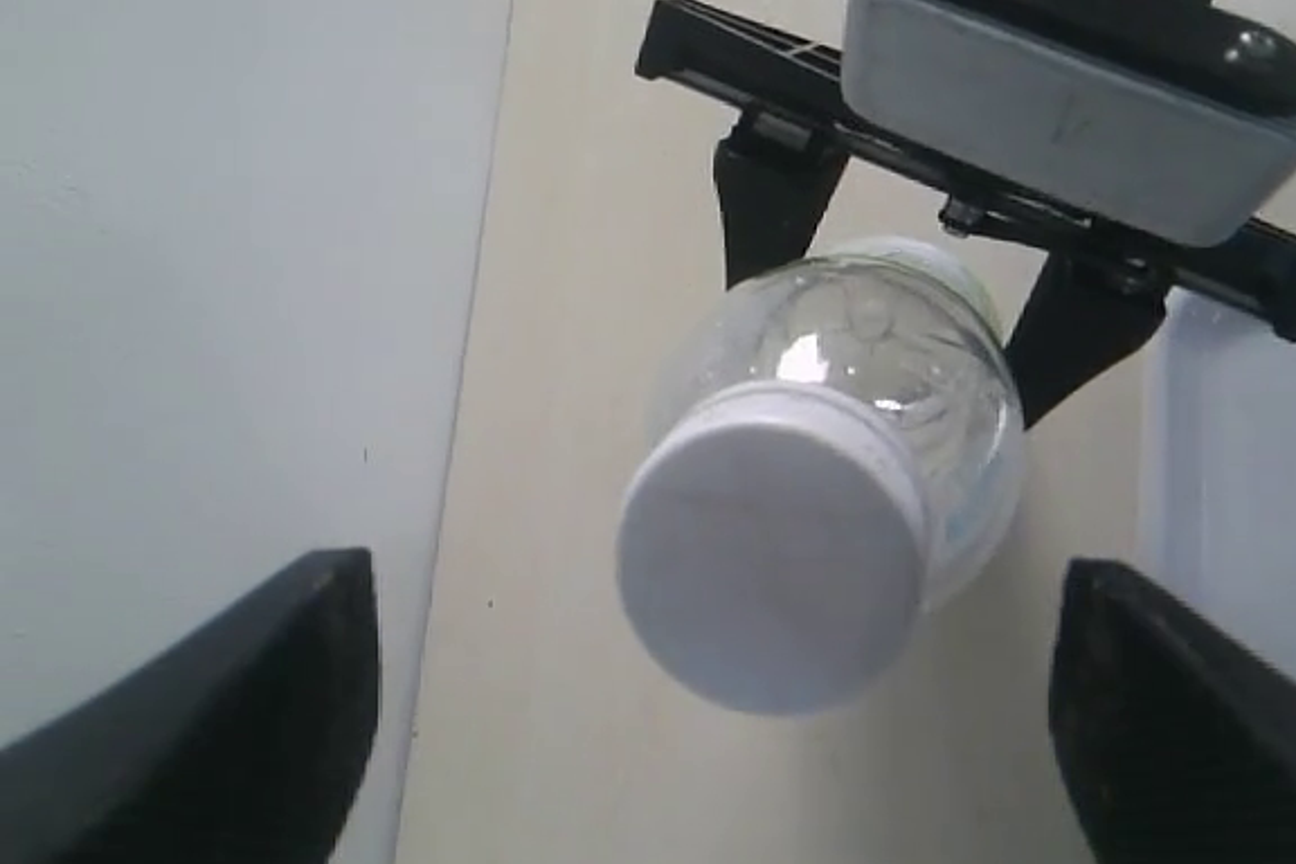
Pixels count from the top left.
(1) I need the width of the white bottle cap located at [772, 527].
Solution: 3.4 centimetres
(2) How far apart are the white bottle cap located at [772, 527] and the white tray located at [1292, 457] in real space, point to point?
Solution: 24.8 centimetres
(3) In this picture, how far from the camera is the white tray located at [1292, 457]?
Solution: 31.5 centimetres
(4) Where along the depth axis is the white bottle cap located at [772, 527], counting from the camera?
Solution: 12.2 centimetres
